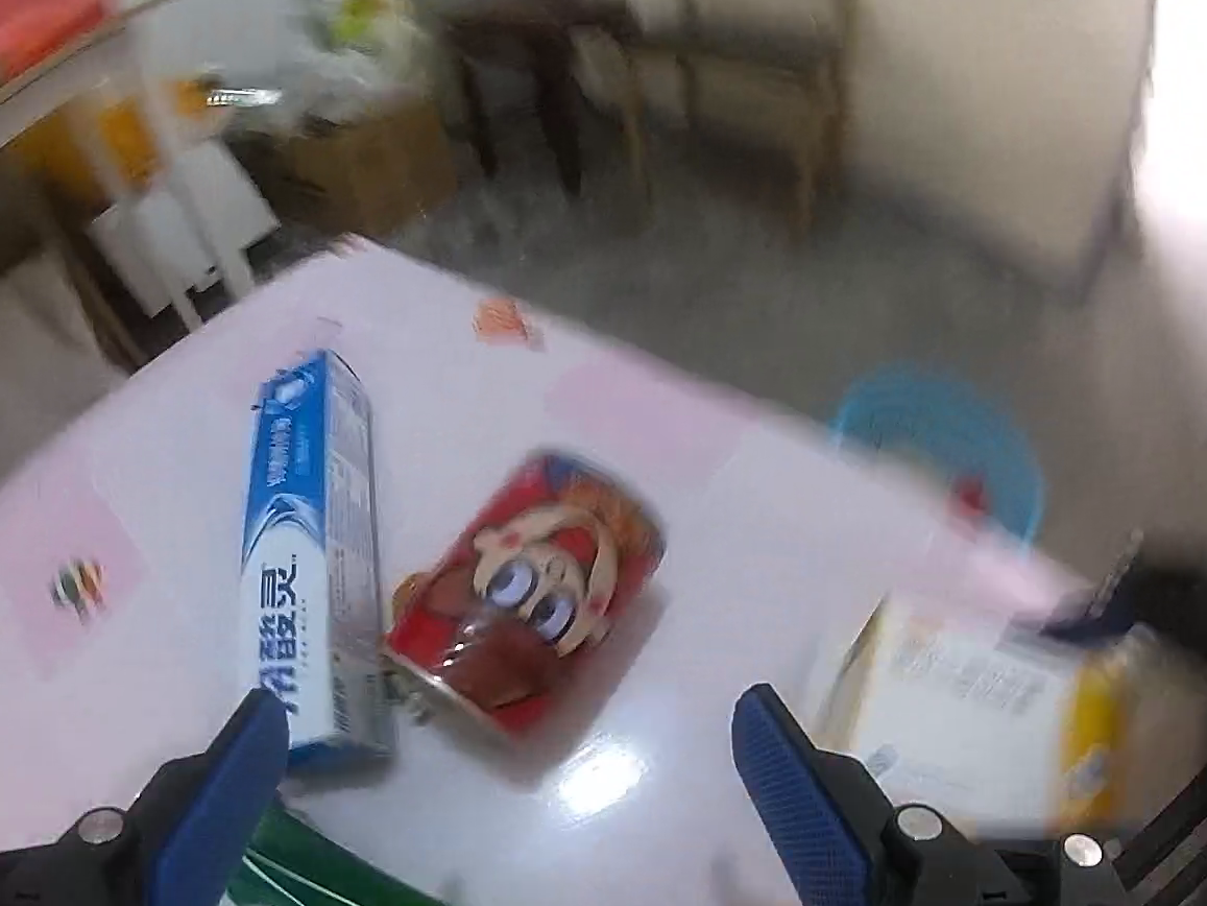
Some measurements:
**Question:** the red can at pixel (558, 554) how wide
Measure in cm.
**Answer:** 5.6 centimetres.

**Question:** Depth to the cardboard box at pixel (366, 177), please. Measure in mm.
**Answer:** 1219 millimetres.

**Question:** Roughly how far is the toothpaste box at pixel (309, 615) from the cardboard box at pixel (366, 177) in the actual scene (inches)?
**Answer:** 50.9 inches.

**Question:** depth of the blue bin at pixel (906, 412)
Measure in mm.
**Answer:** 639 millimetres.

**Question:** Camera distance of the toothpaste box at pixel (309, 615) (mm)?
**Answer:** 229 millimetres.

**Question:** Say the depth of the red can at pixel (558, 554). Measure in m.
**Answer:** 0.200 metres.

